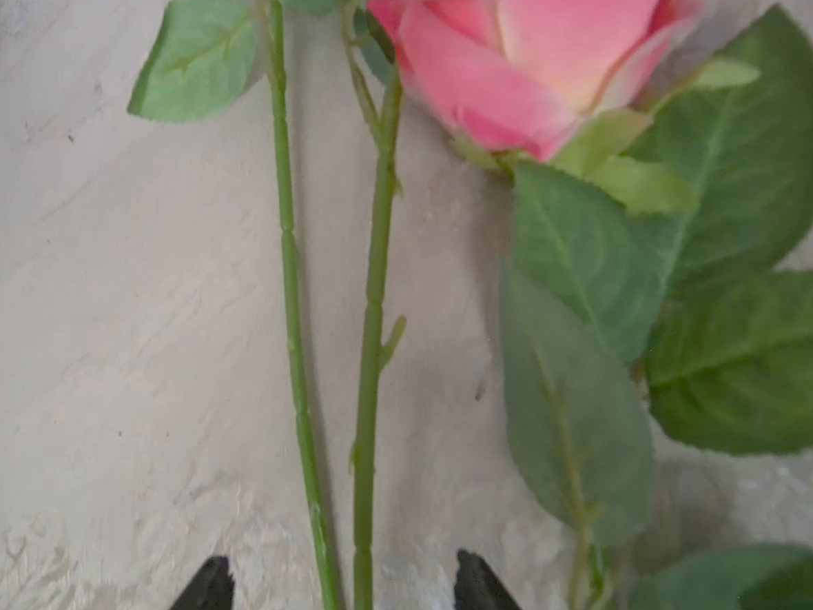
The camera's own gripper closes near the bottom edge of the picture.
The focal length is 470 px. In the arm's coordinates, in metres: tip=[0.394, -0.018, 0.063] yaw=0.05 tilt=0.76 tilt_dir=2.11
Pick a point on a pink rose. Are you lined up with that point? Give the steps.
Pink rose: pixel (535, 38)
Spot straight below the gripper: (402, 539)
Offset right in the image ≈ 0.045 m
Offset up in the image ≈ 0.105 m
Image right, in the arm's axes = (cos(yaw), sin(yaw)) = (cos(0.05), sin(0.05)) = (0.999, 0.050)
Image up, in the arm's axes = (-sin(yaw), cos(yaw)) = (-0.050, 0.999)
Move = offset right * image right + offset up * image up = 0.045 * (0.999, 0.050) + 0.105 * (-0.050, 0.999) = (0.040, 0.107) m
Goal = tip + move = (0.394, -0.018) + (0.040, 0.107) = (0.434, 0.089) m
Distance to move = sqrt(0.040^2 + 0.107^2) = 0.114 m
Lined up (within 0.02 m)? 0.114 >= 0.02, so no
